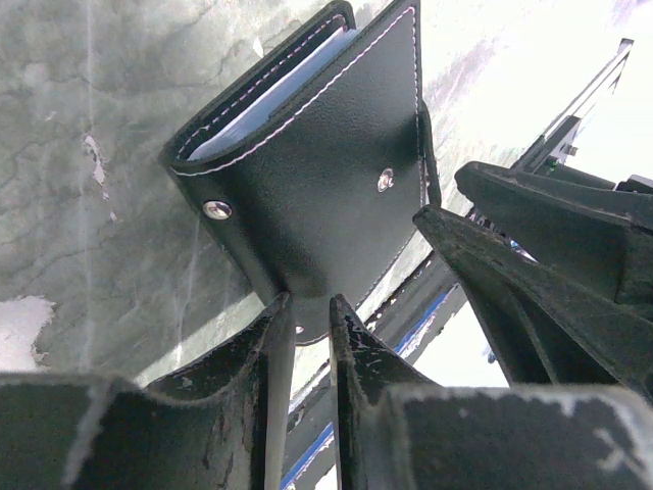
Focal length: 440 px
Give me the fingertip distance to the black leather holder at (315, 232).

27 millimeters

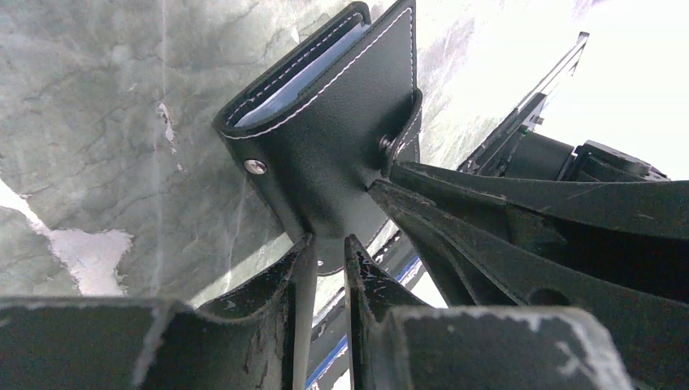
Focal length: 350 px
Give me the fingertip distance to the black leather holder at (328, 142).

47 millimeters

